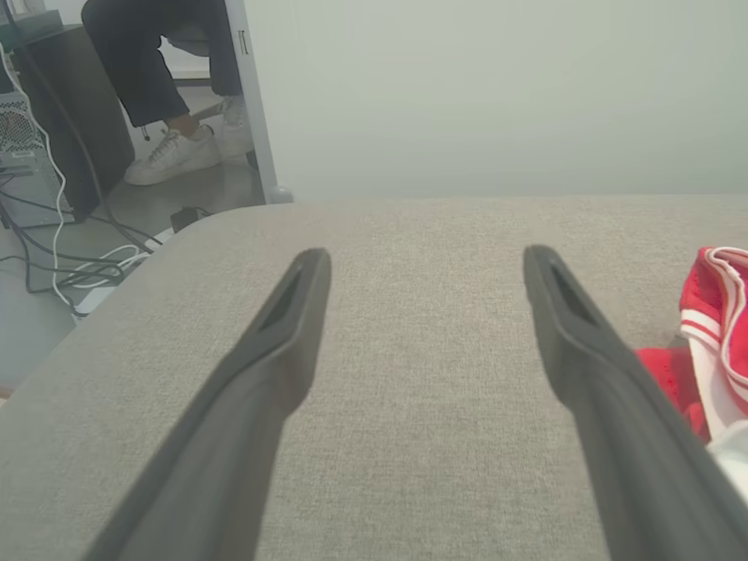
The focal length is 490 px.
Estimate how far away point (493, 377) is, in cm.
28.8
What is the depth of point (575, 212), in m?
0.471
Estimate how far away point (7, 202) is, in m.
1.258
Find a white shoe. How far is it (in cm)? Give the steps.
Position in the image: (180, 155)
Edge pixels: (130, 166), (214, 140)
Apparent size = √((214 − 130)² + (166 − 140)²) = 88 px
Physical size ≈ 28.4 cm
Depth = focal length × physical size ÷ apparent size = 490 × 28.4 ÷ 88 = 158.1 cm
